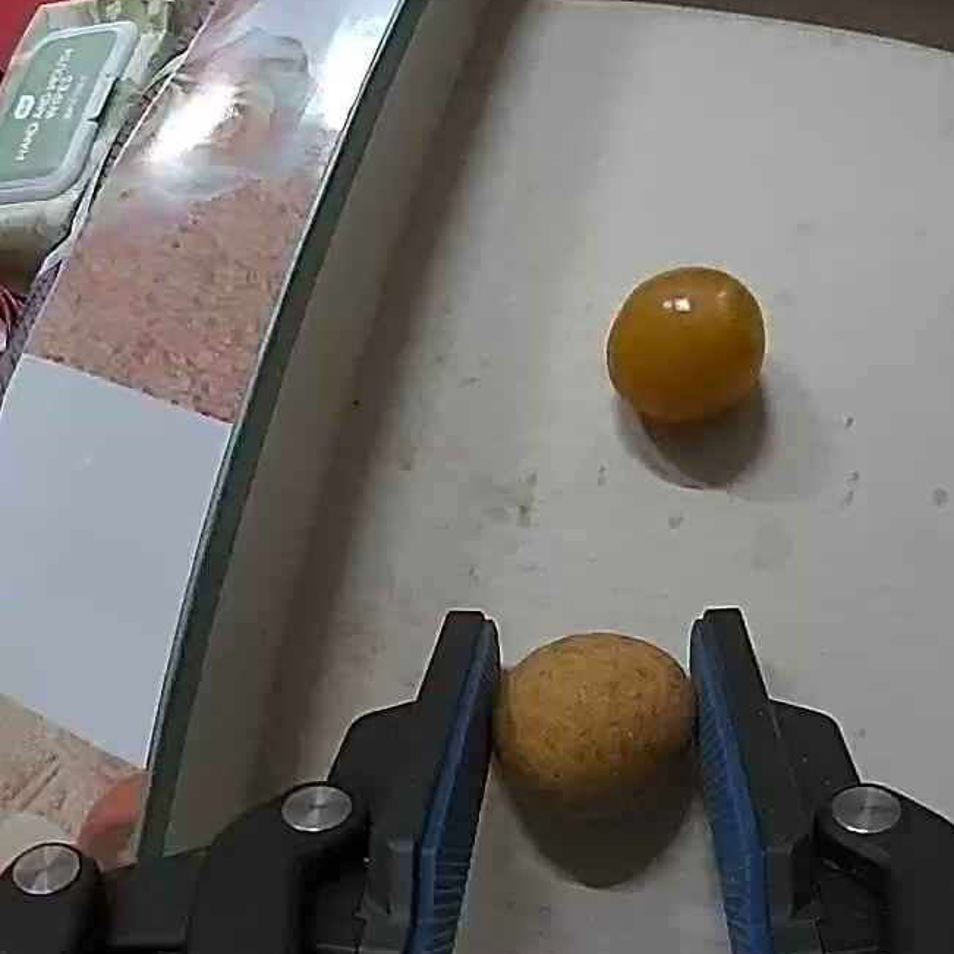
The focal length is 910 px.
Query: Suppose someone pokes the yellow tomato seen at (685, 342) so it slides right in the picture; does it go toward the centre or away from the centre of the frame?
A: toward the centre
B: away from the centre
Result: B
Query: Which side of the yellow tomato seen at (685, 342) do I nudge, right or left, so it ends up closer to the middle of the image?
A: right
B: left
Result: A
